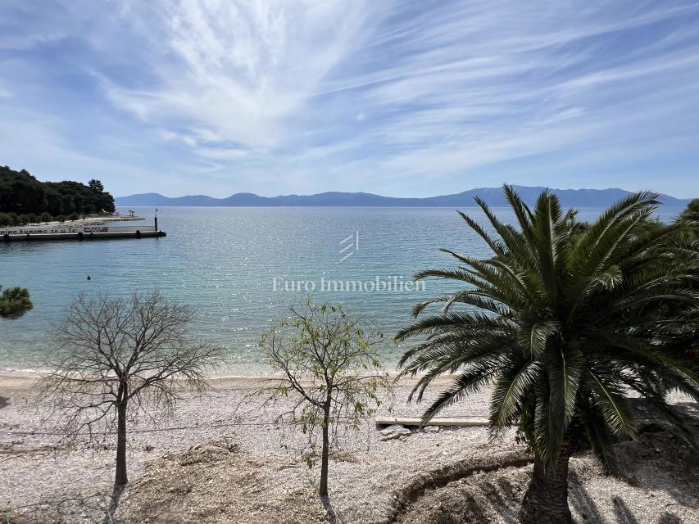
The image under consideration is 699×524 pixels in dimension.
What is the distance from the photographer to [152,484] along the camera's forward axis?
9.38 metres

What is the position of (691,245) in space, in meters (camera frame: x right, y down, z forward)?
(8.41, -0.41, 10.59)

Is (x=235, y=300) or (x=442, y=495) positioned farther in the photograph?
(x=235, y=300)

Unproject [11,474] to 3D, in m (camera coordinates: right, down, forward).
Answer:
(-8.10, 5.09, 10.30)

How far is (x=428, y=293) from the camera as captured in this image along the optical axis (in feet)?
117

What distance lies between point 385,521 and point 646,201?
735cm

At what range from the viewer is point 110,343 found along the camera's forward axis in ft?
32.3

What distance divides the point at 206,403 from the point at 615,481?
12798 millimetres

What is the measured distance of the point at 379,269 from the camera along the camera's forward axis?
159 ft

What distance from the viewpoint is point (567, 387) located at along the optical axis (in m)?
6.04

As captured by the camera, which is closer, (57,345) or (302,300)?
(57,345)

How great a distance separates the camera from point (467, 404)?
49.3ft

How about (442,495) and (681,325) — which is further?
(442,495)

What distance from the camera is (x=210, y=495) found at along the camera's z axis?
29.1 feet

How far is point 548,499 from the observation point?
7.64m

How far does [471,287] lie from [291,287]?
18.1 m

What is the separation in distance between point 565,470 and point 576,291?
3.31 metres

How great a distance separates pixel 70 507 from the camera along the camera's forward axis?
8.66 m

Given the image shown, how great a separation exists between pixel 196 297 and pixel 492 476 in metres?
30.2

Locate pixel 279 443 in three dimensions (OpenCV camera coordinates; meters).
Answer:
(-2.04, 5.25, 12.45)

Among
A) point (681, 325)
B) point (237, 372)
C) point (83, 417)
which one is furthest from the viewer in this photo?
point (237, 372)

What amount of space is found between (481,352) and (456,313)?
124 centimetres

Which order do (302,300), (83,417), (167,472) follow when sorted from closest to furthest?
1. (167,472)
2. (83,417)
3. (302,300)
